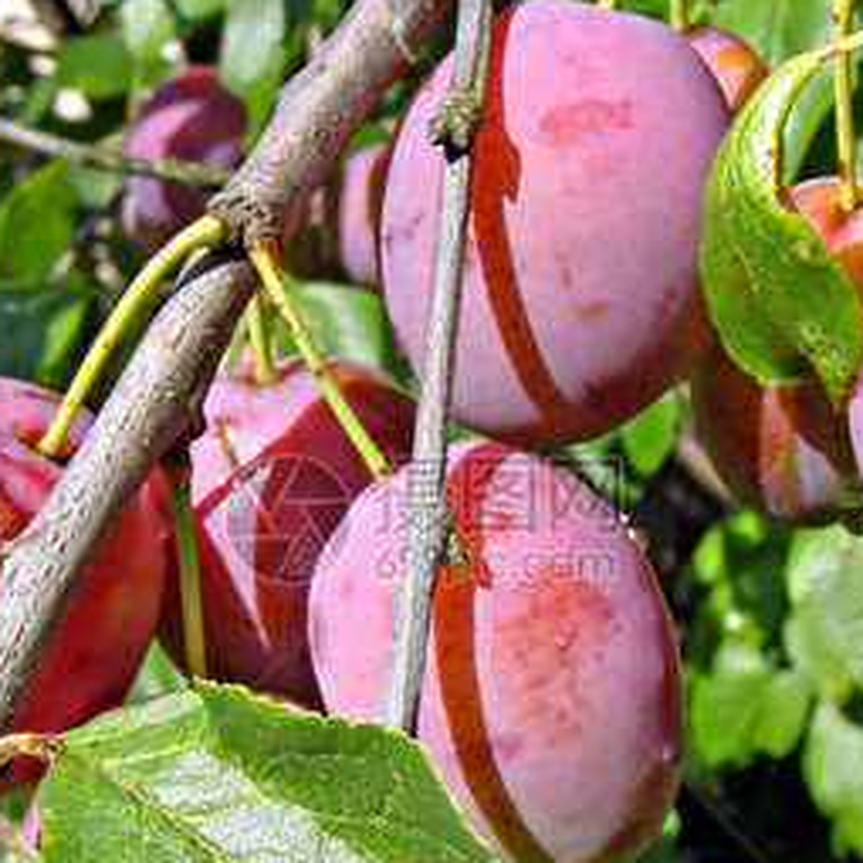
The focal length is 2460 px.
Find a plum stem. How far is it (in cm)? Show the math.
Location: (123, 323)
Opposite edges: (35, 448), (208, 214)
Span in pixels = sqrt((208 - 35)**2 + (448 - 214)**2) = 291 px
Physical span ~ 3.0 cm
Distance = focal length * physical span / span in pixels = 2460 * 3.0 / 291 = 25.4 cm
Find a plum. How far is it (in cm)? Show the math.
Location: (563, 221)
Opposite edges: (526, 445), (600, 8)
Span in pixels = sqrt((600 - 526)**2 + (445 - 8)**2) = 443 px
Physical span ~ 4.9 cm
Distance = focal length * physical span / span in pixels = 2460 * 4.9 / 443 = 27.2 cm
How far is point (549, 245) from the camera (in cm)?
26.8
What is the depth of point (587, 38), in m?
0.274
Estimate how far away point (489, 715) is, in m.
0.254
